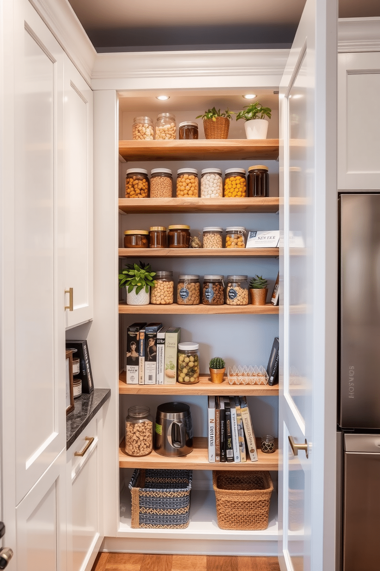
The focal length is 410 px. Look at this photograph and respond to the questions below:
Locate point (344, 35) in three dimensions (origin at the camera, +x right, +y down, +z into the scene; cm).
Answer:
(60, -96, 159)

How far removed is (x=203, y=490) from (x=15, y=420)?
160cm

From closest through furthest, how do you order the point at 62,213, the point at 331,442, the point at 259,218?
1. the point at 331,442
2. the point at 62,213
3. the point at 259,218

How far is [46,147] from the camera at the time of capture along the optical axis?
1.31 metres

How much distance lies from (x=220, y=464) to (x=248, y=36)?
215cm

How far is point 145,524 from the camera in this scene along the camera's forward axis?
1.99 metres

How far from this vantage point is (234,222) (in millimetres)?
2287

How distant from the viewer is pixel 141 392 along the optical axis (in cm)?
199

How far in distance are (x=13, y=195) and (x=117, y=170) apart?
949 millimetres

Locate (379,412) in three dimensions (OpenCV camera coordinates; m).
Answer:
(0.70, 0.47, 1.51)

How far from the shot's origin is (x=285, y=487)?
5.15ft

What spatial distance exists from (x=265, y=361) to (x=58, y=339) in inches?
50.4

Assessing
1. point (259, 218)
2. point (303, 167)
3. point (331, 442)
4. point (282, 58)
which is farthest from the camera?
point (259, 218)

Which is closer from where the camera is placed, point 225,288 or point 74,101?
point 74,101

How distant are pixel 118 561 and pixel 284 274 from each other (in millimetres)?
1570

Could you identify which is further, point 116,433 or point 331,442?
point 116,433

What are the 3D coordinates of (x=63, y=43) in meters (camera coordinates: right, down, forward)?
(-0.45, -0.86, 1.46)

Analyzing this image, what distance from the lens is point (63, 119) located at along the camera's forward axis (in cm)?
151

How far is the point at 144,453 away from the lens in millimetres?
2010

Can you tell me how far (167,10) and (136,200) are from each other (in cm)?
86

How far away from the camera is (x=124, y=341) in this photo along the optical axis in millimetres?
2352

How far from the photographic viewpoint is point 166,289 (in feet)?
6.78

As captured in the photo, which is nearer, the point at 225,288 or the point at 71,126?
the point at 71,126
